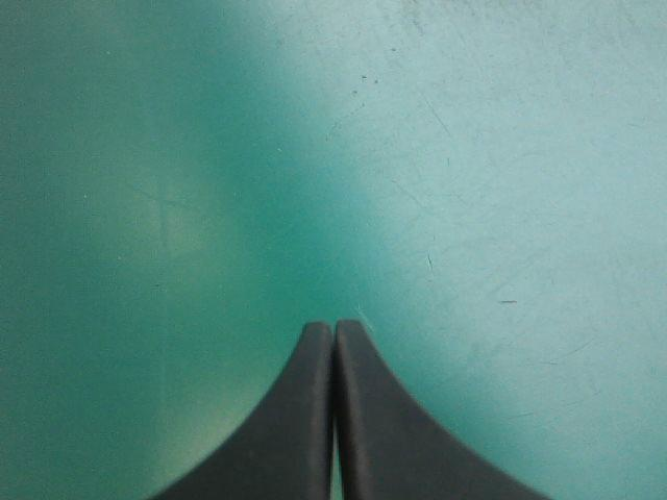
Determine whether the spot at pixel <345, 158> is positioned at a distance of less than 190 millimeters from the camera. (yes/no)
no

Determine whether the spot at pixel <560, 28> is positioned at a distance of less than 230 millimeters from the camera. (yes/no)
no

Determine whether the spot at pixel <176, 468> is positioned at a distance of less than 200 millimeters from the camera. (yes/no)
no

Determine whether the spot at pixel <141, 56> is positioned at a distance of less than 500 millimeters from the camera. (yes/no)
yes

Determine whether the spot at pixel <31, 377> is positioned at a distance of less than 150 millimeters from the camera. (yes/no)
no

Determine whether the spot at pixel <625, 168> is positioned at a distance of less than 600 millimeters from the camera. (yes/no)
yes

